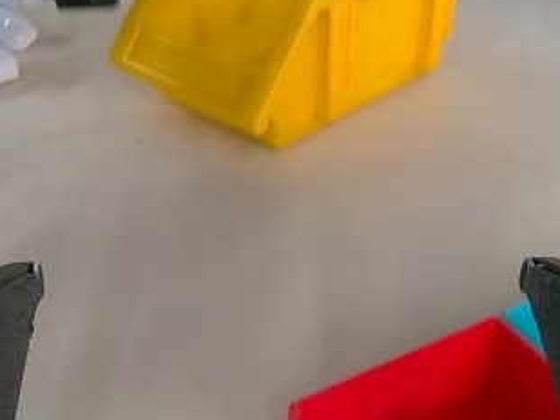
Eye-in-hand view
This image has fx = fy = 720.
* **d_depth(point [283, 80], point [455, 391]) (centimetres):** 11.7
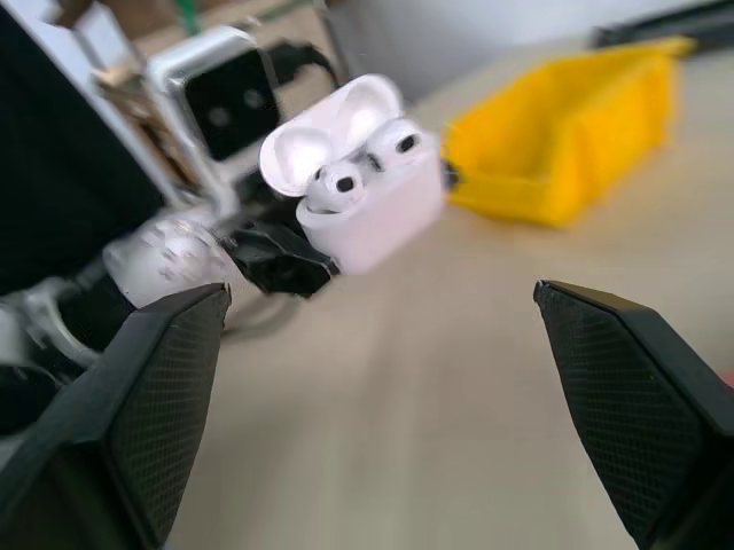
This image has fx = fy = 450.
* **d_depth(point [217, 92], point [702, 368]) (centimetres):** 12.5
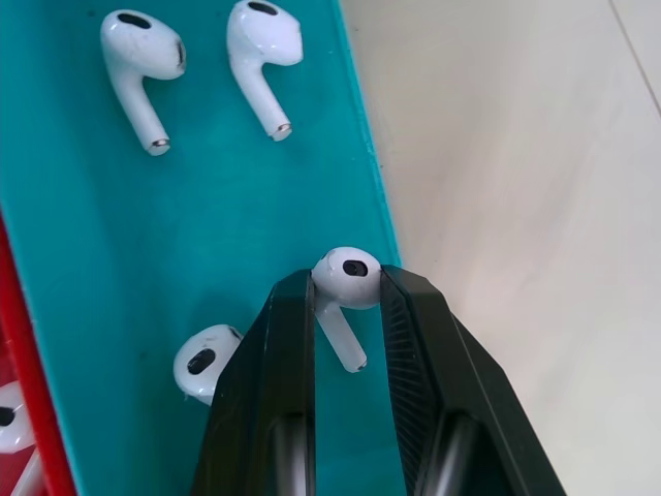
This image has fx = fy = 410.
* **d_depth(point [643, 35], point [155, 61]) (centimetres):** 4.7
